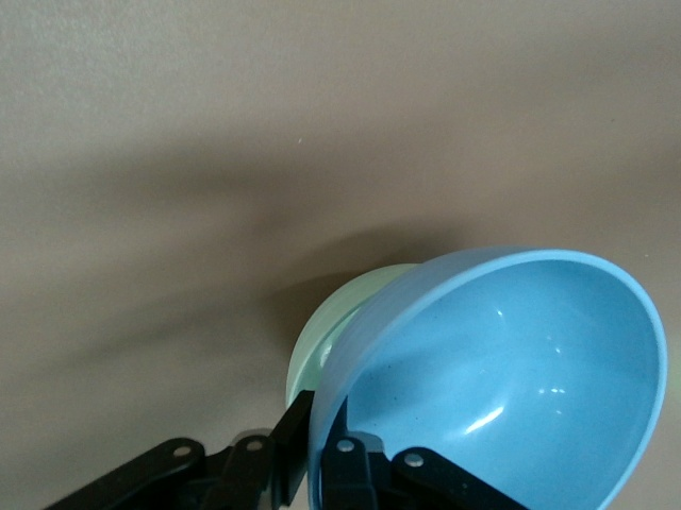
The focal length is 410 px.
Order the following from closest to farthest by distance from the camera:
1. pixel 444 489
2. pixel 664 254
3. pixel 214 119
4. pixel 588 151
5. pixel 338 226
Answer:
pixel 444 489
pixel 214 119
pixel 338 226
pixel 588 151
pixel 664 254

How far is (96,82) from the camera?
0.529ft

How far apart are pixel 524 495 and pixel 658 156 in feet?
0.847

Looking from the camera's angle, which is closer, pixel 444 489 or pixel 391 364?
pixel 444 489

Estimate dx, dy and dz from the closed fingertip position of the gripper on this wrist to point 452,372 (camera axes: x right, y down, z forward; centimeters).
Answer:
(5.9, -1.1, 2.1)

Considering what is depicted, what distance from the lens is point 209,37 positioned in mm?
170

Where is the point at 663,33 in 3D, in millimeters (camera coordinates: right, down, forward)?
(198, -141, 255)

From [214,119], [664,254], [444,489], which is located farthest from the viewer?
[664,254]

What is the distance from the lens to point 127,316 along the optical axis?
0.641 feet

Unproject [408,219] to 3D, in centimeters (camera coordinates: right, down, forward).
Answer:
(3.6, -2.3, 23.4)

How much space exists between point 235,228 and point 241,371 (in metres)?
0.082

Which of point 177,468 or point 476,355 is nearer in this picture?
point 177,468

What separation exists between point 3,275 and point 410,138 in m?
0.197

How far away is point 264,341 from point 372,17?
17.2 cm

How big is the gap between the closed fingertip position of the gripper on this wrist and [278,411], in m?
0.091

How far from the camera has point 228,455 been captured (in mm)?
115

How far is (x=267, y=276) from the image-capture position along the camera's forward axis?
0.704 feet

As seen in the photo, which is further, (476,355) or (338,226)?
(338,226)

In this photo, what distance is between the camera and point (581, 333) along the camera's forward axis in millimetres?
159

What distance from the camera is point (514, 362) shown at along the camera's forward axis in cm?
17.9

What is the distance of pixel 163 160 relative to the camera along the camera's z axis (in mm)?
179

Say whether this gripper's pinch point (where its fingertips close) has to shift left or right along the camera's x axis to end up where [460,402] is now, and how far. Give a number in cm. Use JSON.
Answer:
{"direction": "right", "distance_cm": 6.3}

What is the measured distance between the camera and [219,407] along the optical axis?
0.231 metres

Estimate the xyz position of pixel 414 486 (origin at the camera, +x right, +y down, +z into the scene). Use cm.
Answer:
(1.8, 5.6, 10.2)

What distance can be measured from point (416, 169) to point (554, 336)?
0.361 feet

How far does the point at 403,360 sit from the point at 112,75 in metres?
0.168

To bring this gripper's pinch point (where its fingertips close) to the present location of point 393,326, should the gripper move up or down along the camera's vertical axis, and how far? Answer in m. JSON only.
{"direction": "up", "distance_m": 0.043}
